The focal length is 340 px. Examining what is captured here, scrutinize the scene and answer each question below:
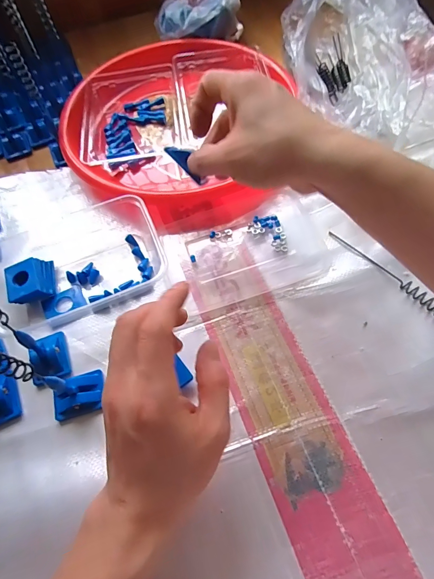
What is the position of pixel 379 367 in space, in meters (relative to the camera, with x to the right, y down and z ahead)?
(0.145, 0.069, 0.307)

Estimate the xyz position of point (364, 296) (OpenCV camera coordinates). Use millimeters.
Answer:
(144, 7, 337)

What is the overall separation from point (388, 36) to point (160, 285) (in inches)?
16.72

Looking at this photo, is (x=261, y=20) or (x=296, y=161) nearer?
(x=296, y=161)

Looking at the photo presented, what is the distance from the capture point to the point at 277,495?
263 millimetres

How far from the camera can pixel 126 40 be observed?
0.58m

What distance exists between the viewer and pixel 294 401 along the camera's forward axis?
29.5 centimetres

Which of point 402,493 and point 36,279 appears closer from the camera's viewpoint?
point 402,493

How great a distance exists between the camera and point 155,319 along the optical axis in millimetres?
206

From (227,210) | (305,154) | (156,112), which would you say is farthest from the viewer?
(156,112)

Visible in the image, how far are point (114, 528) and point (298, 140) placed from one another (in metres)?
0.26

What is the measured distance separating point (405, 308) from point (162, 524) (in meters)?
0.27

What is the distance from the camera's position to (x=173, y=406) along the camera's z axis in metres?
0.20

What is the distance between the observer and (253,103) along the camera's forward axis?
0.789 ft

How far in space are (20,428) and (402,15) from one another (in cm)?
57.1

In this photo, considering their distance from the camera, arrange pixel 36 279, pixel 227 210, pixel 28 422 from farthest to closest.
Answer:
pixel 227 210, pixel 36 279, pixel 28 422

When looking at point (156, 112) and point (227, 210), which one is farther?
point (156, 112)

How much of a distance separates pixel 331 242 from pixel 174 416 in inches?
10.06

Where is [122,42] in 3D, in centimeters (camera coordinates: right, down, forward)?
(-15.9, -41.3, 57.8)

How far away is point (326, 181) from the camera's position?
22.9cm

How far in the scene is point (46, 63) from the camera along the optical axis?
53.7cm

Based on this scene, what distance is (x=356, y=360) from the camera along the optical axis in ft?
1.02

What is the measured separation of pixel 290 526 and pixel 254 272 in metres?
0.22
